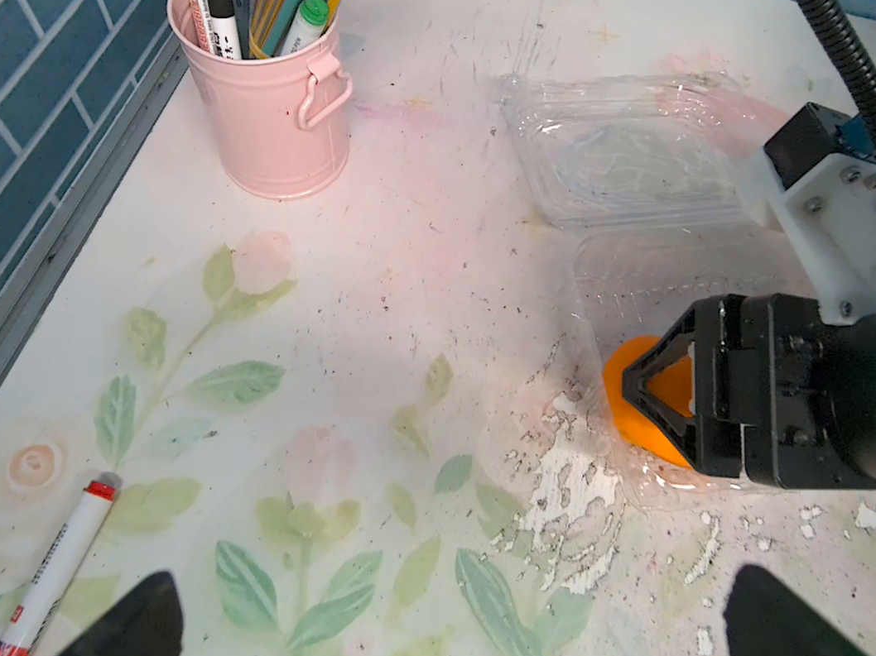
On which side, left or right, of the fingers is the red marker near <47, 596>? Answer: left
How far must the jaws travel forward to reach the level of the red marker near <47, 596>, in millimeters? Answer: roughly 109 millimeters
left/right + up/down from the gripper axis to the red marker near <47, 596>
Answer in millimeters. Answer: left 196 millimeters, down 170 millimeters
